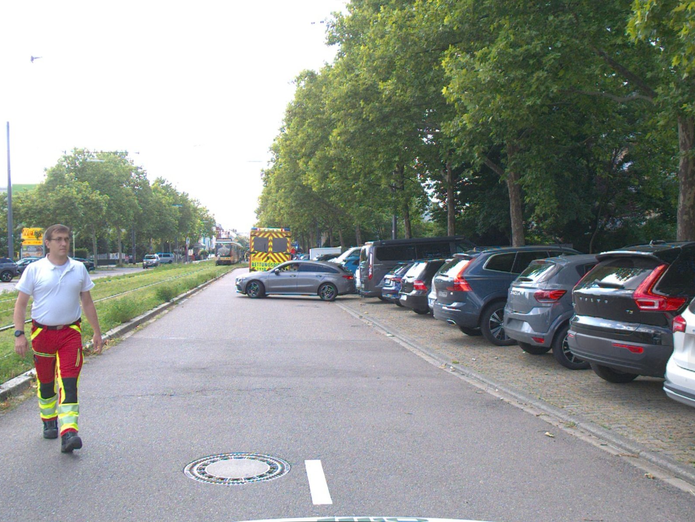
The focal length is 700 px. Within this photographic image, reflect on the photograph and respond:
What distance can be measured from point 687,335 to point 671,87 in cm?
961

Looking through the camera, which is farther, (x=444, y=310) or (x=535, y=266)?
(x=444, y=310)

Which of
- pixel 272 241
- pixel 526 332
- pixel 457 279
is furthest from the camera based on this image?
pixel 272 241

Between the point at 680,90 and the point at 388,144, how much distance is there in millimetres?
12869

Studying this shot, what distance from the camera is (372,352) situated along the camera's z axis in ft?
38.9

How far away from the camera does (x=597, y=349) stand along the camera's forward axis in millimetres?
7802

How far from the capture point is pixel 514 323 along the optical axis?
415 inches

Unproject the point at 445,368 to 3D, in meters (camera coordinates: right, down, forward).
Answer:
(1.43, 1.48, 10.23)

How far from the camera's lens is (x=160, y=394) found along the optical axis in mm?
7905

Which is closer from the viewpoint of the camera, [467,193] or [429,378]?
[429,378]

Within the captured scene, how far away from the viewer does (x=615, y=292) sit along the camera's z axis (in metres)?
7.54

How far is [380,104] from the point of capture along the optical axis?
24.6 meters

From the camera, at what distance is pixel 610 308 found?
7592 mm

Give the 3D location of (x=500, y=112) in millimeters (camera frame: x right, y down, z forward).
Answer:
(3051, -2811, 14030)

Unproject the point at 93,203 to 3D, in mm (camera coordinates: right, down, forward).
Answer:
(-23733, -5127, 65080)

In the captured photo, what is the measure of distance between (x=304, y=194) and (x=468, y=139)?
43834 mm

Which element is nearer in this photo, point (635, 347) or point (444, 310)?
point (635, 347)

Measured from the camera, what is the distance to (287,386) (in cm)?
859

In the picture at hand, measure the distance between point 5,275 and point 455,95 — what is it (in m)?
40.3

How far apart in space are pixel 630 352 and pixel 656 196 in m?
29.0

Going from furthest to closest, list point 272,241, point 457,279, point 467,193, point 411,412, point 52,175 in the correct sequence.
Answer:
1. point 52,175
2. point 467,193
3. point 272,241
4. point 457,279
5. point 411,412

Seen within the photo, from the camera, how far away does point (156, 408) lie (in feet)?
23.5

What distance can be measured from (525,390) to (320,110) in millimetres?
21981
